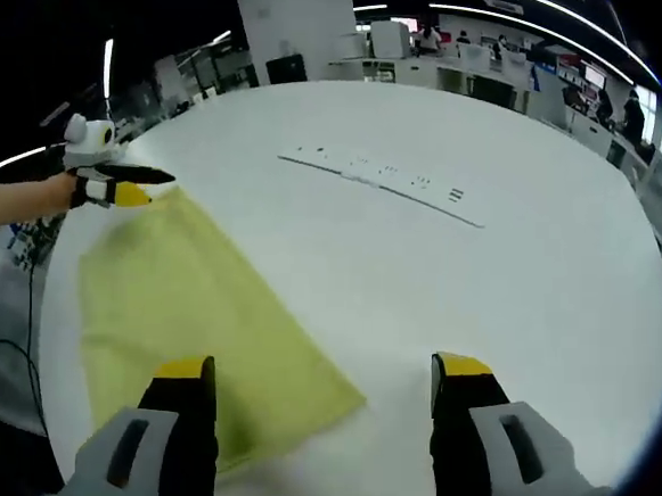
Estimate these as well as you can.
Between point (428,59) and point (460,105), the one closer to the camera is point (460,105).
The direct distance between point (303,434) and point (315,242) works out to 155 mm.
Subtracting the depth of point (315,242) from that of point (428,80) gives 1307 mm.
